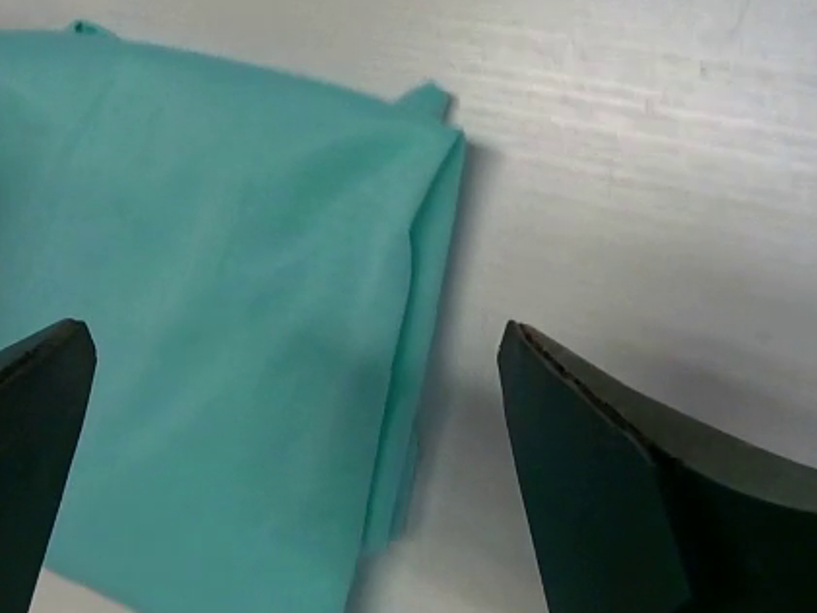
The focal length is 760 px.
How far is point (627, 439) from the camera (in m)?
0.090
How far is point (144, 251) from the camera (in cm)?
28.6
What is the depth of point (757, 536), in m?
0.063
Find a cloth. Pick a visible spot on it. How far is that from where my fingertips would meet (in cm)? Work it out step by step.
Where the fingertips would meet: at (294, 342), depth ~ 14.9 cm
Cloth: at (241, 222), depth ~ 26.4 cm
Forward = object depth - fingertip depth = 26.4 - 14.9 = 11.5 cm
Right of the fingertips ~ -2.3 cm
Down from the fingertips ~ -2.9 cm
Straight-line distance = sqrt(forward**2 + right**2 + down**2) = sqrt(11.5**2 + (-2.3)**2 + (-2.9)**2) = 12.1 cm
